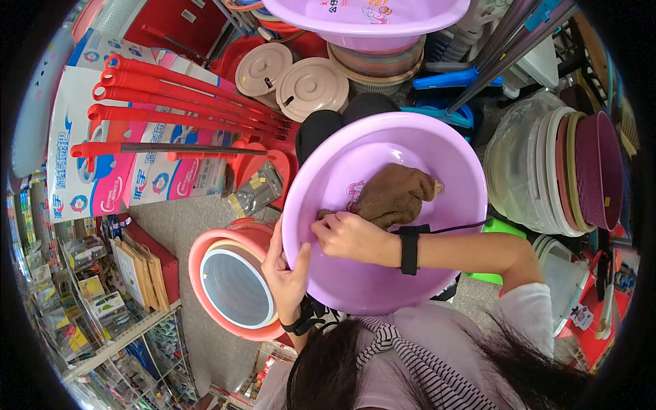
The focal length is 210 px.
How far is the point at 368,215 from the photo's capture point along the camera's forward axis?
31.5 centimetres

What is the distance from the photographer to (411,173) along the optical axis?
324 mm

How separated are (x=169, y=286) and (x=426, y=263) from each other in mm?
1338

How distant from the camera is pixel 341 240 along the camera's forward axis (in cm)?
28.4

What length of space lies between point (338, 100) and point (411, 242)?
17.74 inches

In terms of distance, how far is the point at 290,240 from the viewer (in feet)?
0.875

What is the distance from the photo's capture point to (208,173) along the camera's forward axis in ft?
2.587

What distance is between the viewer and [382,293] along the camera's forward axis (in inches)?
13.32

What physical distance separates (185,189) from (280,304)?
2.042 ft

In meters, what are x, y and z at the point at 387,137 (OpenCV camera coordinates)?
(0.104, -0.110, 0.335)

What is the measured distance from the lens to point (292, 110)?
23.01 inches

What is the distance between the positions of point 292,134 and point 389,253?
670mm

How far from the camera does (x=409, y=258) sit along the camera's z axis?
0.268 meters

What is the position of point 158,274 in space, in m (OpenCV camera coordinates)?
(-0.926, 0.400, 0.825)

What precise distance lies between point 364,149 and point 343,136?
0.429 feet

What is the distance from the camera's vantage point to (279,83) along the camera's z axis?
55.9 cm

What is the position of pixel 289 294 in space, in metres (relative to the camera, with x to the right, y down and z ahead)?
(-0.050, 0.126, 0.265)
